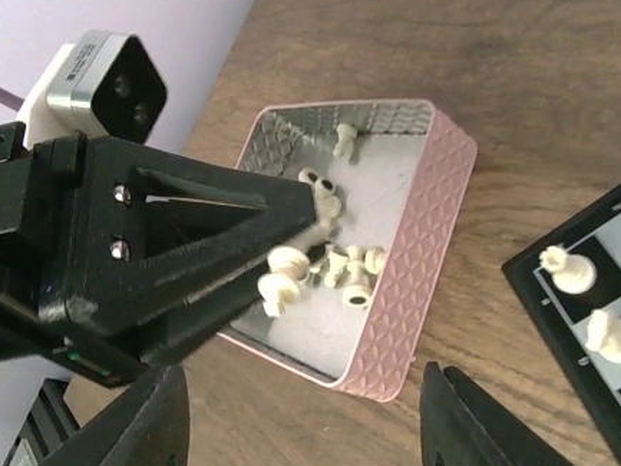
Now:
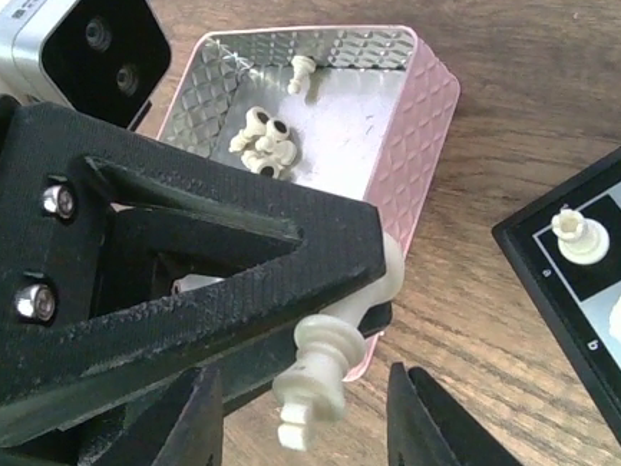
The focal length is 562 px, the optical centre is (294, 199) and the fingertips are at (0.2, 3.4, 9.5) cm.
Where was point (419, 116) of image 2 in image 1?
[439, 173]
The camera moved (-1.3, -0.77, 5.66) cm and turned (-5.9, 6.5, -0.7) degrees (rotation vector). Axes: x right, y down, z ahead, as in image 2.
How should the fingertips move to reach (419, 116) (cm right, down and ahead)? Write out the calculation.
Same point in image 1: (439, 173)
Lens distortion: small
Without the rotation = (439, 173) rotated by (5.9, -6.5, 0.7) degrees = (374, 117)
Shift in x = 374 - 419 = -45 px
Pixels from centre = 374 - 294 = 80 px
Depth = (focal length · move right - pixels from centre · move ahead) / shift = (562 · (-1.3) - 80 · 5.66) / (-45) = (-730.6 - 452.8) / (-45) = -1183.4 / (-45) = 26.3 cm
Right of the camera = (x - centre x) · depth / focal length = (419 - 294) · 26.3 / 562 = 5.8 cm
Down from the camera = (y - centre y) · depth / focal length = (116 - 199) · 26.3 / 562 = -3.9 cm
Offset = (right, down, depth) - fingertips = (5.8, -3.9, 26.3) - (0.2, 3.4, 9.5) = (5.6, -7.3, 16.8) cm
If I closed now, would that point be between the fingertips? no
